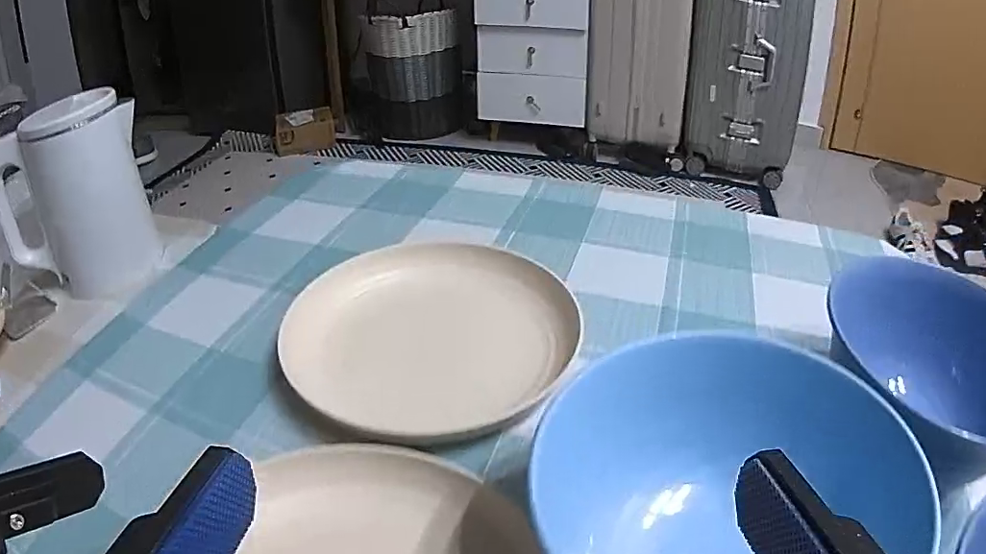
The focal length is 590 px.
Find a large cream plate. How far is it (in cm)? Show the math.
Location: (417, 339)
Edges: (278, 342), (579, 342)
Apparent span = 579 − 278 = 301 px
Actual span ≈ 21.3 cm
Depth = focal length × actual span / apparent span = 590 × 21.3 / 301 = 41.8 cm
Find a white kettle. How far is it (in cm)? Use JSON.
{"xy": [70, 148], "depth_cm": 55.1}
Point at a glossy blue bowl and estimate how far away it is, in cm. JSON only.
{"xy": [961, 365], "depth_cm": 33.0}
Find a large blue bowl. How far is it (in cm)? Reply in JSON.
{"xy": [641, 451], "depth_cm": 29.7}
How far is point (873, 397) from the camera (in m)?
0.241
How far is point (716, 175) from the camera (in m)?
1.866
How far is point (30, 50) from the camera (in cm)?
238.4
